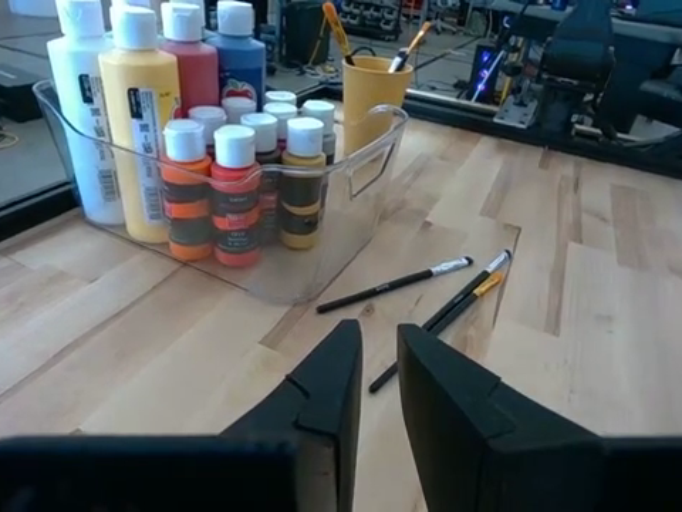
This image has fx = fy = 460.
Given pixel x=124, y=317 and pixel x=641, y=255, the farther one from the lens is pixel x=641, y=255.
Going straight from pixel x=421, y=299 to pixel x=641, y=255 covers 25 cm.
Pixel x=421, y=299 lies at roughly 35 cm from the camera.
